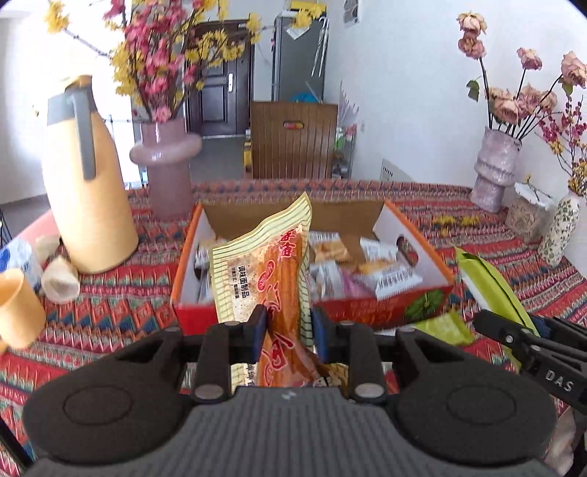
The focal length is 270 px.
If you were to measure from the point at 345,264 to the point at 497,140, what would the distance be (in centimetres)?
58.4

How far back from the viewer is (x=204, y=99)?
406.4 centimetres

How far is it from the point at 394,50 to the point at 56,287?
1810mm

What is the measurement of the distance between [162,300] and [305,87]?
3000mm

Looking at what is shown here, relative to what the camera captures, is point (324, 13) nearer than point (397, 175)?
No

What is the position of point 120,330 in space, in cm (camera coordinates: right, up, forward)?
(-21.5, -10.9, 28.7)

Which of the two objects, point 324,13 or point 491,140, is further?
point 324,13

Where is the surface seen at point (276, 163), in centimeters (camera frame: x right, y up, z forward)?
(-6.4, 37.2, 122.8)

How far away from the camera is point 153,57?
0.289m

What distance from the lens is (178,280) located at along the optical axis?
0.894 feet

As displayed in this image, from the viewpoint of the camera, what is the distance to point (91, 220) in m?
0.330

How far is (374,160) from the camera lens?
5.685ft

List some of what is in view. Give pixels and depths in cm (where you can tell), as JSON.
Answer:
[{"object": "snack box", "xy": [418, 312], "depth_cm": 30.7}, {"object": "grey-pink ribbed vase", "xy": [495, 169], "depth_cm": 58.0}, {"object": "yellow cup", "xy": [18, 312]}, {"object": "small floral vase", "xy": [561, 231]}, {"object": "tall yellow thermos jug", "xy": [84, 191], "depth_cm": 30.3}, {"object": "yellow-striped snack pack", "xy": [264, 264]}]

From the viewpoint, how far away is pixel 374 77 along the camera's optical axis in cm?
156.7

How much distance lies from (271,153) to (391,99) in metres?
0.853

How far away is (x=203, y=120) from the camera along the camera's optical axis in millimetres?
4266

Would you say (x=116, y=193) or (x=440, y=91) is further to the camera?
(x=440, y=91)

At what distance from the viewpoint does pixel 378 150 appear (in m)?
1.659
